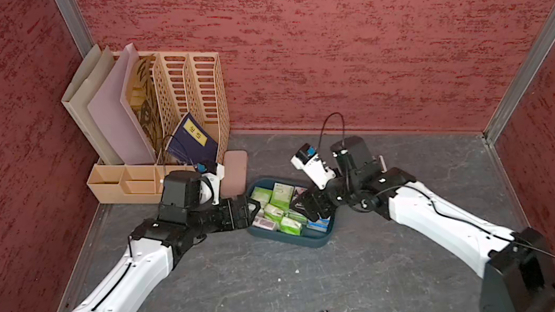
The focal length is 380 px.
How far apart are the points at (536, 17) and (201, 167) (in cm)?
91.3
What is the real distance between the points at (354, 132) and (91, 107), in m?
0.767
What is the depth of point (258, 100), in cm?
118.4
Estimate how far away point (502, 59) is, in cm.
106.4
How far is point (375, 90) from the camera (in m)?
1.139
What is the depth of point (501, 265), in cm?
46.7
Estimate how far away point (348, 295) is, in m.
0.900
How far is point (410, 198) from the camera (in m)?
0.598
